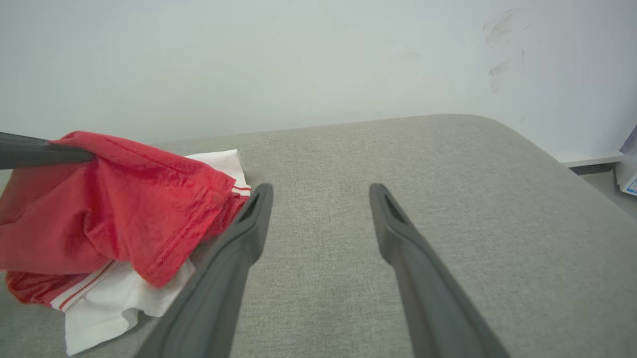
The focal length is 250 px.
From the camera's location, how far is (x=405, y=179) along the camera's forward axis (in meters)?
0.29

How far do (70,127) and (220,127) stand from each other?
37.9 cm

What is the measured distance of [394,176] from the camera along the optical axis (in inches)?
11.50

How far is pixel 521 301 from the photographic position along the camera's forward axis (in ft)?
0.57

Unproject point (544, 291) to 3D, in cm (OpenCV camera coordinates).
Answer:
(17.4, 8.9, 17.7)

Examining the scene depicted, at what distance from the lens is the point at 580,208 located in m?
0.24

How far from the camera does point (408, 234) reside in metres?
0.08

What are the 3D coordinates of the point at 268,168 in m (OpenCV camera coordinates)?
(-0.065, -0.010, 0.325)

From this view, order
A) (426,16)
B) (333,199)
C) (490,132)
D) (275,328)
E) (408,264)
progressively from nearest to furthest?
(408,264) < (275,328) < (333,199) < (490,132) < (426,16)

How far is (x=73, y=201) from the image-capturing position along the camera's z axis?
0.17 meters

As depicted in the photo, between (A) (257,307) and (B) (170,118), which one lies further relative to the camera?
(B) (170,118)

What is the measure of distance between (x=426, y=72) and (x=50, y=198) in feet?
2.09

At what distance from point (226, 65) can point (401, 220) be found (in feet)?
1.79

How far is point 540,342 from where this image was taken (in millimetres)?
151

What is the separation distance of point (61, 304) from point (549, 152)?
1.05 metres

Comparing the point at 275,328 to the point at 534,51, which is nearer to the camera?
the point at 275,328

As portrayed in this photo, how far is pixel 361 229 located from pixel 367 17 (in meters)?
0.45

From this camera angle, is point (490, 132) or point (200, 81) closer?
point (490, 132)

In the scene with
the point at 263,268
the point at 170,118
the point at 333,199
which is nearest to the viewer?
the point at 263,268

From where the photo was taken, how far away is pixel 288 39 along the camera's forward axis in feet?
1.62

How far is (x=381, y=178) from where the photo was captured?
29.0 centimetres

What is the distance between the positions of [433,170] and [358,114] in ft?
1.09

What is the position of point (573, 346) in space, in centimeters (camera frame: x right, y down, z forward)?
(16.9, 11.3, 14.6)
